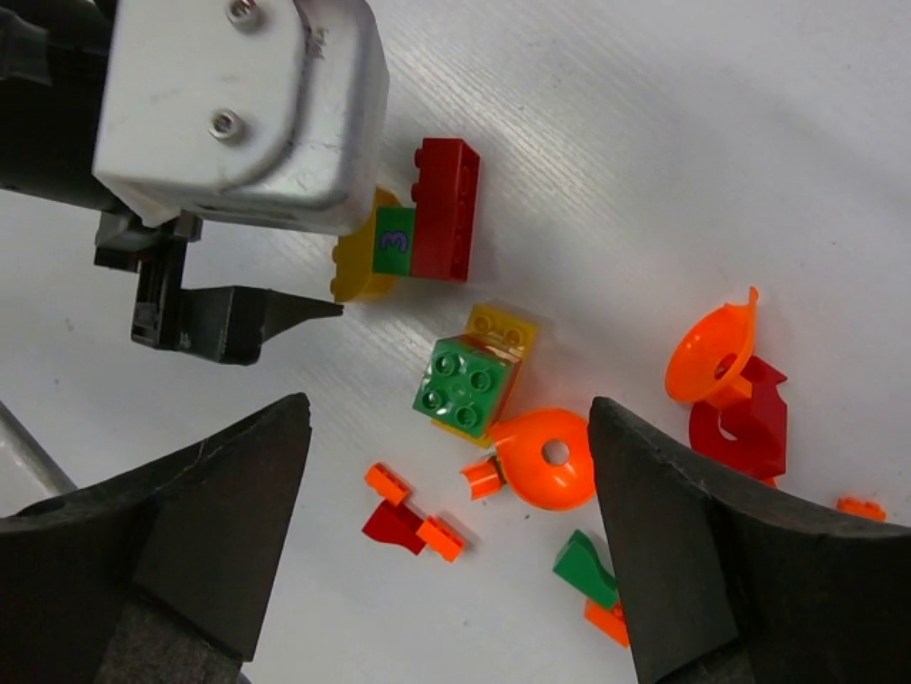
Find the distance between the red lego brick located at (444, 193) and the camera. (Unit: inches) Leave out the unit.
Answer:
10.0
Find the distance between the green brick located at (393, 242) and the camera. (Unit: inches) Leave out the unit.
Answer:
10.3
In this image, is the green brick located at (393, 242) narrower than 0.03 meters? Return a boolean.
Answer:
true
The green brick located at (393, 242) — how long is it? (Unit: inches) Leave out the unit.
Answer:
1.2
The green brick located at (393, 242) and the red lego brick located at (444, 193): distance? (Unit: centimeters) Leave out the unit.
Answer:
3.3
